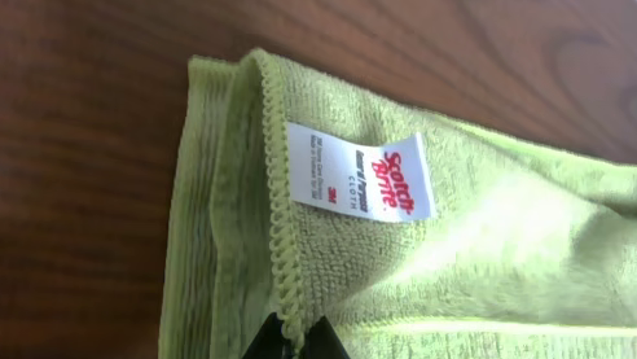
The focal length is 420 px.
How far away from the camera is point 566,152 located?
10.52 inches

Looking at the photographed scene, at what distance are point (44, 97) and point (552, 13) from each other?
0.963 feet

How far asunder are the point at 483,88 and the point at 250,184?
0.492 feet

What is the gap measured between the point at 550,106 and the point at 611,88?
100mm

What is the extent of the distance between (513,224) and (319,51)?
115 millimetres

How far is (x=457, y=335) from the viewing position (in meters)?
0.17

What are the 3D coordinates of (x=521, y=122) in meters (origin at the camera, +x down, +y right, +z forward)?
(-0.031, 0.111, 0.239)

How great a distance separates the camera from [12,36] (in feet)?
0.33

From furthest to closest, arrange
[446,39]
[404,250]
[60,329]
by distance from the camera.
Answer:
[446,39]
[404,250]
[60,329]

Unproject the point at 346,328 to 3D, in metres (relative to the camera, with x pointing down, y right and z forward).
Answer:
(0.043, 0.008, 0.122)

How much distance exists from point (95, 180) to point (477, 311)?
0.479ft

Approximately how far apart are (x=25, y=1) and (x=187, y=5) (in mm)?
44

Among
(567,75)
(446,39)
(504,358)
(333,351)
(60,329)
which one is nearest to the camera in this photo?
(333,351)

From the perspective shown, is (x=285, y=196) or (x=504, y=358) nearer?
(x=285, y=196)

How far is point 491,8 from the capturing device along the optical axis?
0.23m

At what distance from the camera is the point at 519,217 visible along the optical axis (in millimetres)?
196

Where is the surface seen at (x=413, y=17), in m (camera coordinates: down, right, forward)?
(-0.073, 0.043, 0.194)

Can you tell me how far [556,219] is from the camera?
0.715ft

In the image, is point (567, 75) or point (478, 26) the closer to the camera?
point (478, 26)

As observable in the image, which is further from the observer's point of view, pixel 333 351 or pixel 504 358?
pixel 504 358

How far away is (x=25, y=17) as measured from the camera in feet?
0.33

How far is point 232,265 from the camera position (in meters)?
0.12

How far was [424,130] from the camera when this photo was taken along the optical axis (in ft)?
0.54
